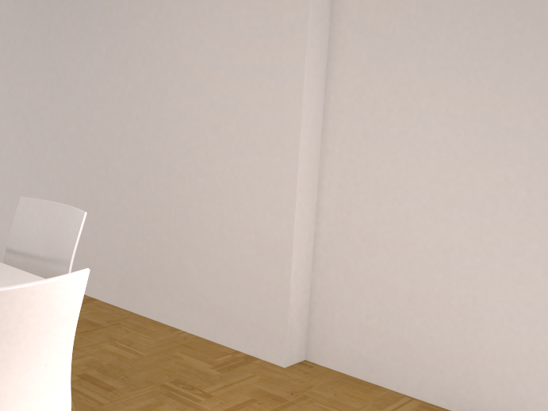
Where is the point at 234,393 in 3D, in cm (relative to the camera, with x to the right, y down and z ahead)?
(-19, 91, 338)

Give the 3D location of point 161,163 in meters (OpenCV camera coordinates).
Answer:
(-0.68, -0.26, 4.27)

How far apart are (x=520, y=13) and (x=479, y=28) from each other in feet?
0.61

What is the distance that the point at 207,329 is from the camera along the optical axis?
4.11m

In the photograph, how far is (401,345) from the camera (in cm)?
349

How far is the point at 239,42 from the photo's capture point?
379 cm

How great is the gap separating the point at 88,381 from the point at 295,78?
1.82 meters

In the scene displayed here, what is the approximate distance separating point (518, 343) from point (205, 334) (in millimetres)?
1802

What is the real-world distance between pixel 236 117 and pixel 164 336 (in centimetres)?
136

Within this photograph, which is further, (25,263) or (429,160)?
(429,160)

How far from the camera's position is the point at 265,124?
12.2 ft

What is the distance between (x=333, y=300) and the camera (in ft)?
12.3

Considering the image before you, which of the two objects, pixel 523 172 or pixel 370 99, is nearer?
pixel 523 172

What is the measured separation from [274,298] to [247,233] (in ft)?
1.28

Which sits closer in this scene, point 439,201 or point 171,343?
point 439,201

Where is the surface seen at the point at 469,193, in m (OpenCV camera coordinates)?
(0.89, -0.05, 3.21)

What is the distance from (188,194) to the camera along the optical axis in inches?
163

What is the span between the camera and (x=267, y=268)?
3.78m

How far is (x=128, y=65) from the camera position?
4397 millimetres

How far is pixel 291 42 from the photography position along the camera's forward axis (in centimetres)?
357

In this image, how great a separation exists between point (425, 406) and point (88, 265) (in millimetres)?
2542

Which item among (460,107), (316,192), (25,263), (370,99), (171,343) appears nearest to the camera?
(25,263)

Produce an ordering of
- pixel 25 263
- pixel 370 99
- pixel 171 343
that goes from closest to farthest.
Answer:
pixel 25 263, pixel 370 99, pixel 171 343
